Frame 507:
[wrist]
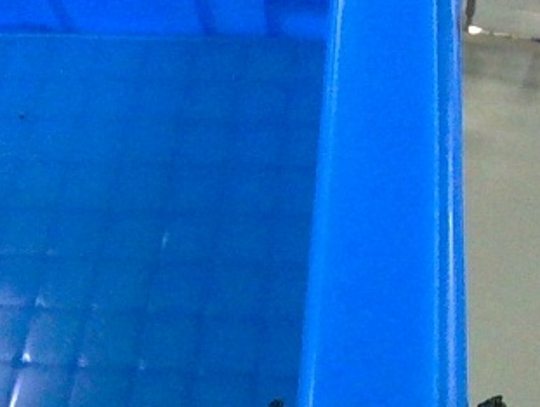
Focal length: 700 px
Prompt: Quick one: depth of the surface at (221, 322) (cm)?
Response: 24.7

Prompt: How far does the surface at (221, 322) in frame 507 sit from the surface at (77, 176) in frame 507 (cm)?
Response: 8.8

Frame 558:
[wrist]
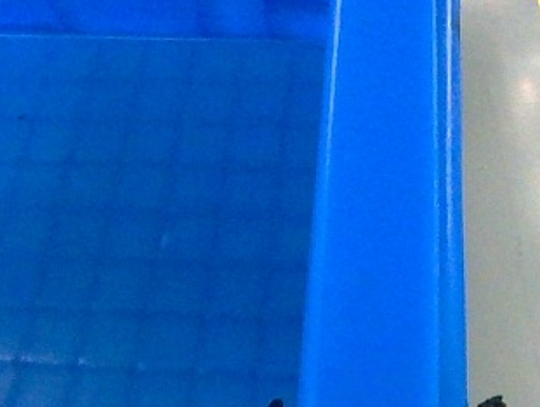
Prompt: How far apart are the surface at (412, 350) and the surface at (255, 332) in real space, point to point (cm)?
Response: 17.3

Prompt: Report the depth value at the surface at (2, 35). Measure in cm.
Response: 31.1

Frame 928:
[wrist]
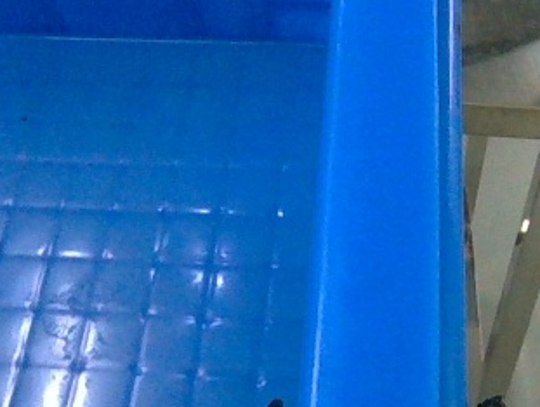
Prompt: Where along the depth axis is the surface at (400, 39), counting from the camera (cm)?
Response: 9.7

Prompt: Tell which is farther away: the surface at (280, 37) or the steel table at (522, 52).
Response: steel table at (522, 52)

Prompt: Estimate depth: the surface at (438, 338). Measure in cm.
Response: 7.7

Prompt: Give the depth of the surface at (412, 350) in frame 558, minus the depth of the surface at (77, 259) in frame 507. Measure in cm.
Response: -19.0

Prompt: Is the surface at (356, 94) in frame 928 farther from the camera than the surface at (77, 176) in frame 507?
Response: no

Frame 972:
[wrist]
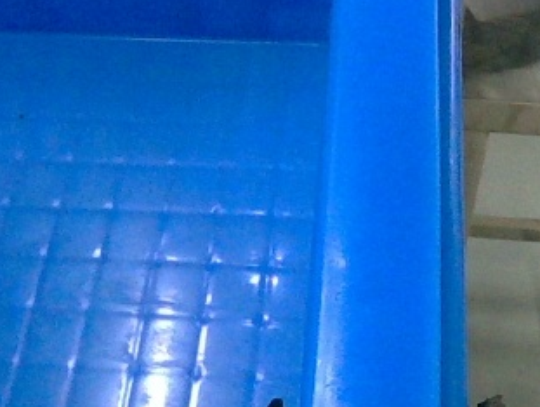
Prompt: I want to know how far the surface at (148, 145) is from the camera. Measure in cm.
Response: 28.3

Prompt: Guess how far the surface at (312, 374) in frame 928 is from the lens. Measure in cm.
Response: 7.6

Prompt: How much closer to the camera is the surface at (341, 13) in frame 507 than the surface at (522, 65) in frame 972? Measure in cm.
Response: 72.6

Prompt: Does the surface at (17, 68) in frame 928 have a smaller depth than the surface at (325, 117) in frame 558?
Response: no

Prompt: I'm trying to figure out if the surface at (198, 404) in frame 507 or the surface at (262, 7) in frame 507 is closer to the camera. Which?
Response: surface at (198, 404) in frame 507

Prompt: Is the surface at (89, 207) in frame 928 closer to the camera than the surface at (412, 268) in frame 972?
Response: no

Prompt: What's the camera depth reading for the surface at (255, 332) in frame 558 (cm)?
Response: 24.6

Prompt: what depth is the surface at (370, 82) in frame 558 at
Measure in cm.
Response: 9.4

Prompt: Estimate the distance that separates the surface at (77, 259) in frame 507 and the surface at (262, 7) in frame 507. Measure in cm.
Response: 12.0

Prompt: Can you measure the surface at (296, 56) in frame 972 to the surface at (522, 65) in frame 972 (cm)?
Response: 62.2

